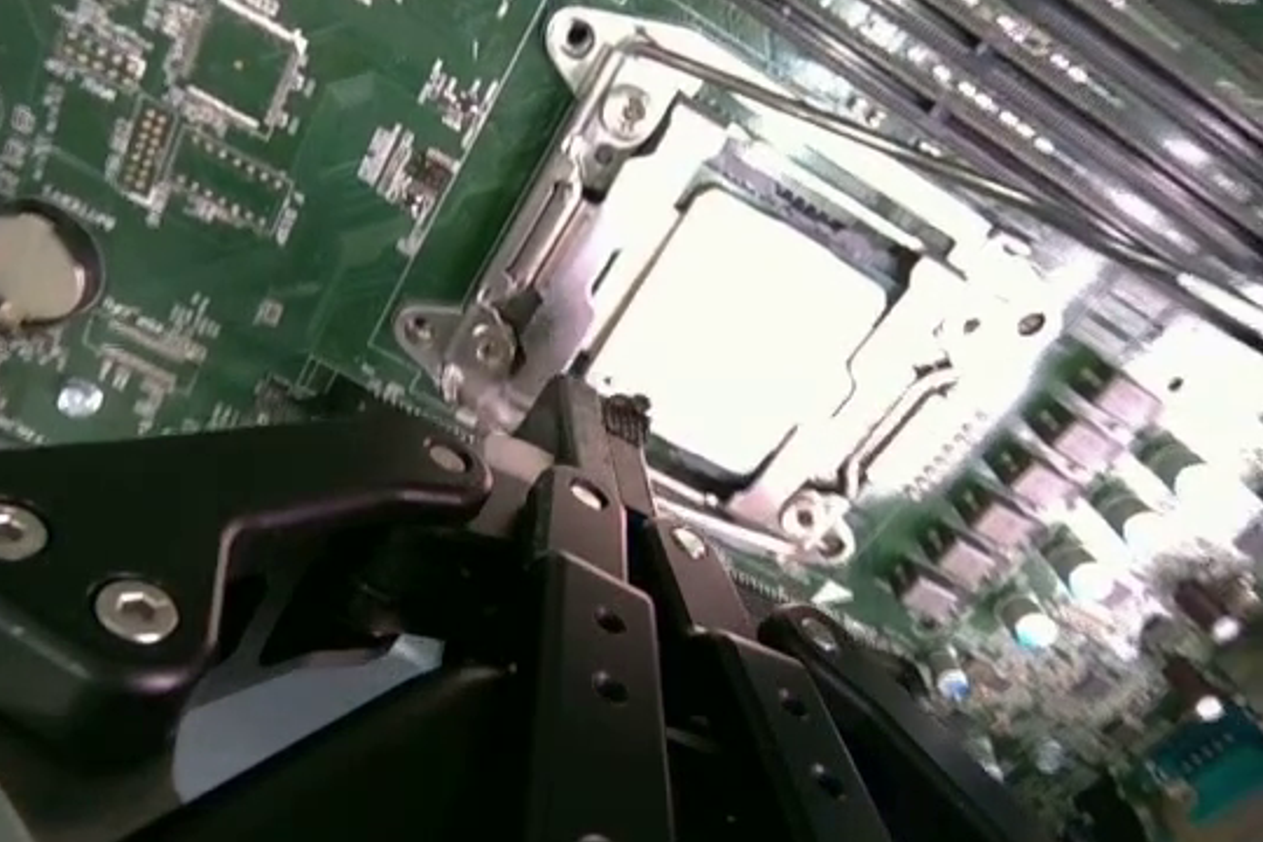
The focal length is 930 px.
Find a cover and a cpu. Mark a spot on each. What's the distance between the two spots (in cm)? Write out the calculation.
Cover: at (894, 436), depth ≈ 17.2 cm
Cpu: at (737, 326), depth ≈ 15.9 cm
Offset in the image plane ≈ 3.7 cm
Depth offset = 17.2 - 15.9 = 1.3 cm
Distance = sqrt(offset in the image plane^2 + depth offset^2) = sqrt(3.7^2 + 1.3^2) = 3.9 cm
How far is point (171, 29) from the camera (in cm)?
14.6
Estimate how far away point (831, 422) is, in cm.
16.9
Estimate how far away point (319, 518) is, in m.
0.09
